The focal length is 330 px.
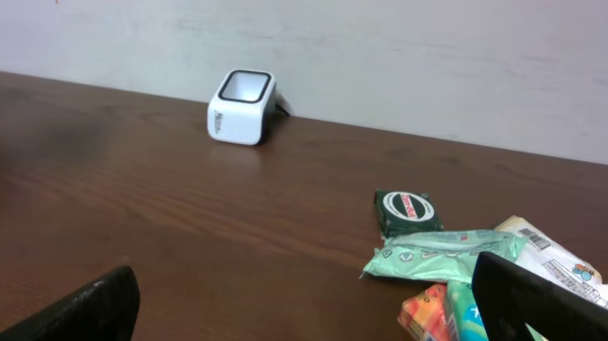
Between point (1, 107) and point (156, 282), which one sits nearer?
point (156, 282)

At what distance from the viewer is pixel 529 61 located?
49.8 centimetres

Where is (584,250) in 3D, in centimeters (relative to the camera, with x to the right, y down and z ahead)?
(30.6, 8.7, 36.4)

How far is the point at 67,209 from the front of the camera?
36.3 centimetres

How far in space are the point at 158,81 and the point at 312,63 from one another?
0.323m

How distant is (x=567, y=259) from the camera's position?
11.88 inches

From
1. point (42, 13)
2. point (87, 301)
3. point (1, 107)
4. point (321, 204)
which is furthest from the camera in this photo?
point (42, 13)

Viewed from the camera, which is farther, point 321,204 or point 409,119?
point 409,119

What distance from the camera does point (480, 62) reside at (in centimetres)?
51.3

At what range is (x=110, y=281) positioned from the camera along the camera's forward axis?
79mm

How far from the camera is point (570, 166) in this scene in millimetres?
529

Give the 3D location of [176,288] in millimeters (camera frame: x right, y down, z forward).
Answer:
(-111, 103, 284)

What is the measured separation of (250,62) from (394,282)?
0.456 meters

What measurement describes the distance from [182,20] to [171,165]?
11.82 inches

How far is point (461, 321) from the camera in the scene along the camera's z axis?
0.745 ft

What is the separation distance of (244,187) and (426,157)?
0.290m

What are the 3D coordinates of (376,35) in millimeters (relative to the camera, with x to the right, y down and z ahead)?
(116, -218, 528)

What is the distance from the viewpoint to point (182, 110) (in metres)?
0.626

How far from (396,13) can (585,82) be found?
299mm

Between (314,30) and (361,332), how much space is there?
46.0 cm

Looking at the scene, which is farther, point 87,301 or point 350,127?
point 350,127

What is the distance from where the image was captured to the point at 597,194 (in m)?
0.466

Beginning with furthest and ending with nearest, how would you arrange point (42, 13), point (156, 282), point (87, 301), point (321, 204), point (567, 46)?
1. point (42, 13)
2. point (567, 46)
3. point (321, 204)
4. point (156, 282)
5. point (87, 301)
